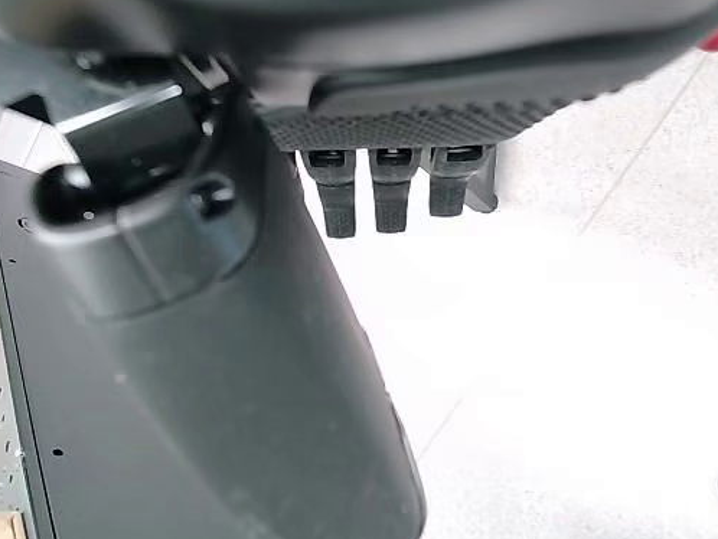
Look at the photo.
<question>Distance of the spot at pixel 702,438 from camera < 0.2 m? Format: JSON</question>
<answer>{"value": false}</answer>
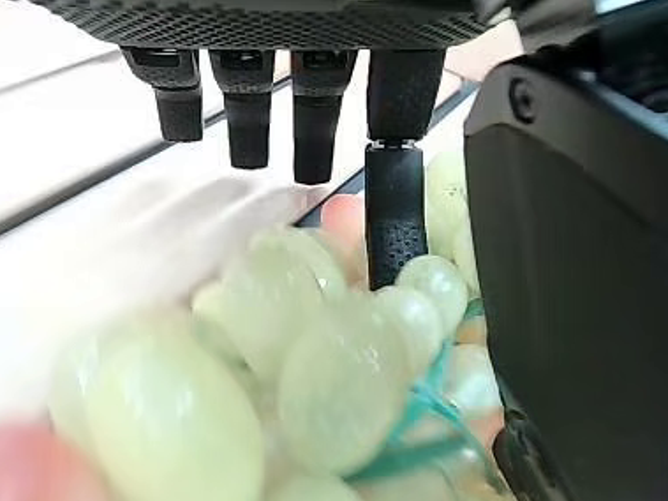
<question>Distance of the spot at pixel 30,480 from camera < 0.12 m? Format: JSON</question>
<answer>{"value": true}</answer>
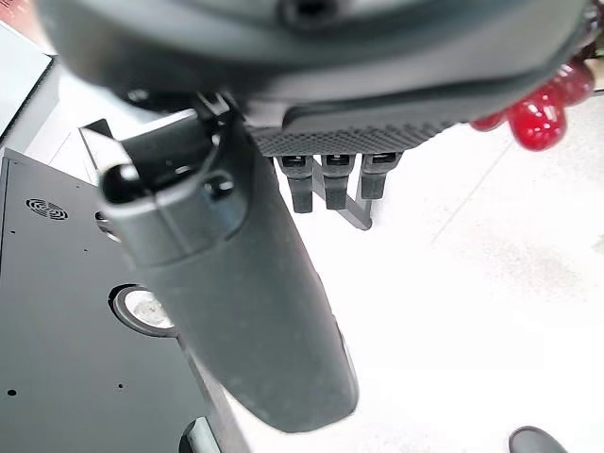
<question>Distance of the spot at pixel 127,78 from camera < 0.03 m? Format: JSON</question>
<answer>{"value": false}</answer>
